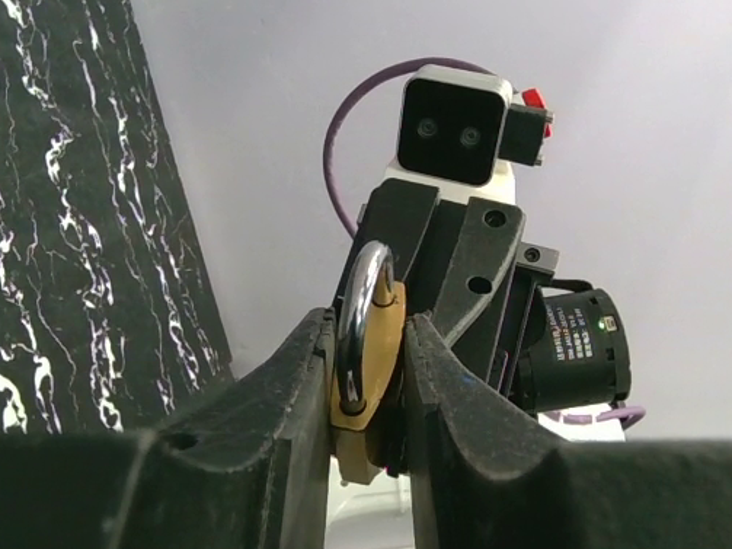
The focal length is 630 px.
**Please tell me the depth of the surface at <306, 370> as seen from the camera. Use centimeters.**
10 centimeters

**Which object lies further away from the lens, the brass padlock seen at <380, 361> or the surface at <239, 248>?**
the surface at <239, 248>

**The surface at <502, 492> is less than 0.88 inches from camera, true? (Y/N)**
N

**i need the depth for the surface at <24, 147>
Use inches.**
21 inches

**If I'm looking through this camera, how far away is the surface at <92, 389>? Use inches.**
21 inches

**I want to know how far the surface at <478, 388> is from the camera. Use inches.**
4 inches

